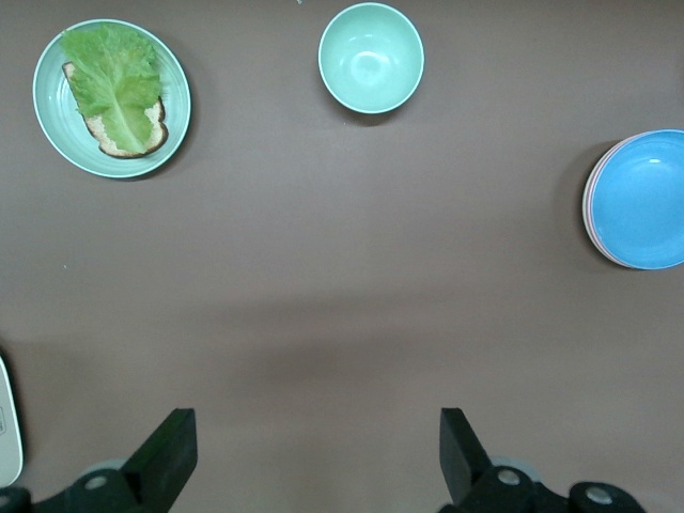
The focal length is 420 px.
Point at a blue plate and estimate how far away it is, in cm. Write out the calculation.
Position in the image: (641, 200)
Edges: (632, 137), (632, 267)
Size in the image = 267 - 137 = 130 px
Real size ≈ 18.6 cm
Depth = focal length × real size / size in the image = 420 × 18.6 / 130 = 60.1 cm
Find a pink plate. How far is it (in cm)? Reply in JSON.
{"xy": [587, 204], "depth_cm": 59.2}
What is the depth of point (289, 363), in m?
0.621
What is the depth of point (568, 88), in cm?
59.0
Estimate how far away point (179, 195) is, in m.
0.580
